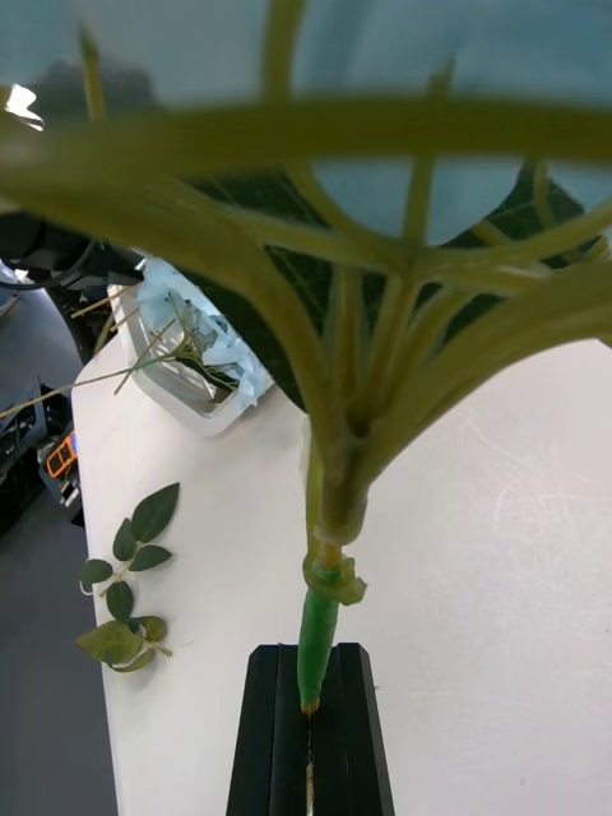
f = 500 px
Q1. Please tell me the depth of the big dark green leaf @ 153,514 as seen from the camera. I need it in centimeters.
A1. Roughly 56.7 cm.

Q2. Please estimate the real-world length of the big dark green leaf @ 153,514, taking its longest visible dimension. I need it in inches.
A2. It measures roughly 2.8 in.

